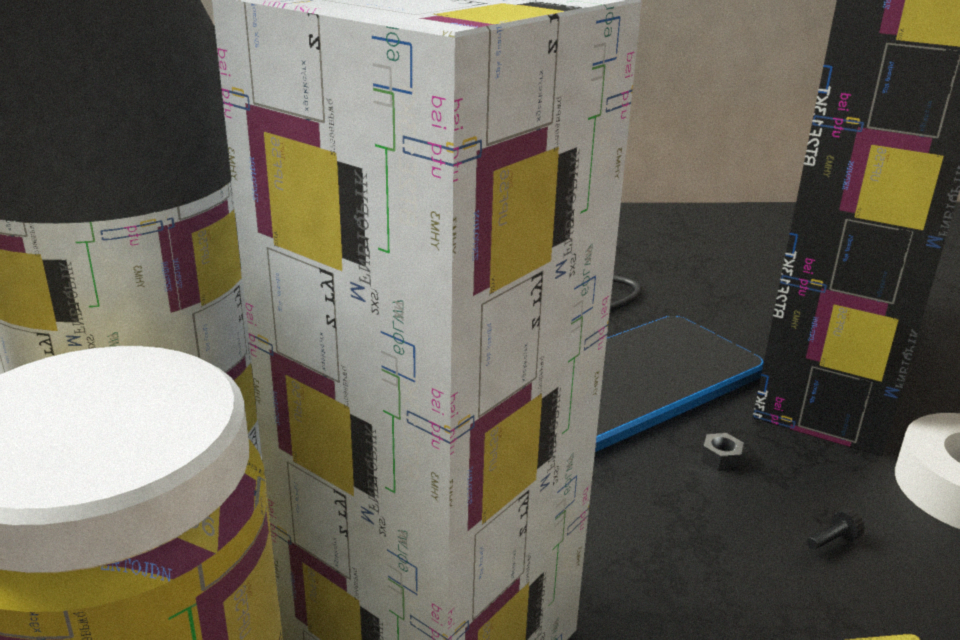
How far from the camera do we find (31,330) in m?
0.235

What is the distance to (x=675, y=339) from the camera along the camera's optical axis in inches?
18.60

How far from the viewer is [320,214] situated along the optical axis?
20.1 cm

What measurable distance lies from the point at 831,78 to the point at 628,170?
483 mm

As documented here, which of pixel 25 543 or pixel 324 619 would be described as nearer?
pixel 25 543

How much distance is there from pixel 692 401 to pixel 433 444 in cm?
24.6

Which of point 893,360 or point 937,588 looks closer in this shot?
point 937,588

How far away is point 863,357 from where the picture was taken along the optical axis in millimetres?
382

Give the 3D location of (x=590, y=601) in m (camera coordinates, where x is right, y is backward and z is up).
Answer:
(0.039, -0.314, -0.100)

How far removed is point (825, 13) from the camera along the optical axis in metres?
0.773

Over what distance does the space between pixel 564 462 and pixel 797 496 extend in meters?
0.164

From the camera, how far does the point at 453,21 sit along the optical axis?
0.170m

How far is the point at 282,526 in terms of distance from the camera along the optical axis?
10.35 inches

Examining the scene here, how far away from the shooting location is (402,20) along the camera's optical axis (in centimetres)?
17.0

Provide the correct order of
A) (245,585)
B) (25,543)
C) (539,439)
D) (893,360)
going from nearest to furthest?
1. (25,543)
2. (245,585)
3. (539,439)
4. (893,360)

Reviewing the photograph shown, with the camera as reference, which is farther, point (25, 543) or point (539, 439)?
point (539, 439)

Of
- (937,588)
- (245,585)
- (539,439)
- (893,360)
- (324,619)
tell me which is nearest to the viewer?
(245,585)

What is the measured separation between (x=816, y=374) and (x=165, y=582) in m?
0.312

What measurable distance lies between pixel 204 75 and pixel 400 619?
0.505 feet

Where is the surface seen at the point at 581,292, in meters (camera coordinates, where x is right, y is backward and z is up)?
(0.026, -0.228, 0.007)

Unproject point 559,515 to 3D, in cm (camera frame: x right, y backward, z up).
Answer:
(2.3, -26.1, -5.8)

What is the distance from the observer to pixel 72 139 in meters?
0.212

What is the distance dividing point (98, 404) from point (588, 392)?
5.07 inches
